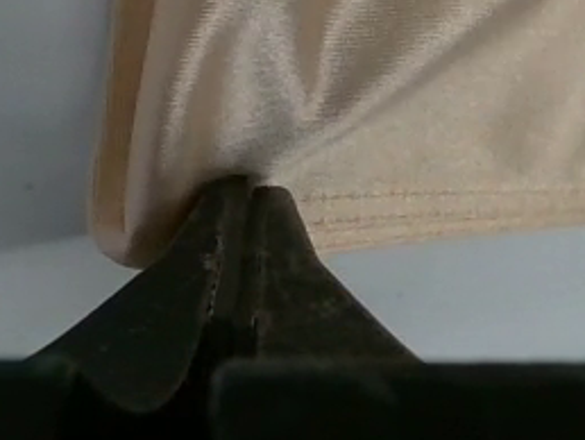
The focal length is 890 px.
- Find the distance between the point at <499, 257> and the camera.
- 17.5 cm
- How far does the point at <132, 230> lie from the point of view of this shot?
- 14.5 cm
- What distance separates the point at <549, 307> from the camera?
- 19.3 cm
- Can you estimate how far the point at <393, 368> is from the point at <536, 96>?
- 13.1 cm
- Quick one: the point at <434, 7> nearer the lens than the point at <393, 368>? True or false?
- false
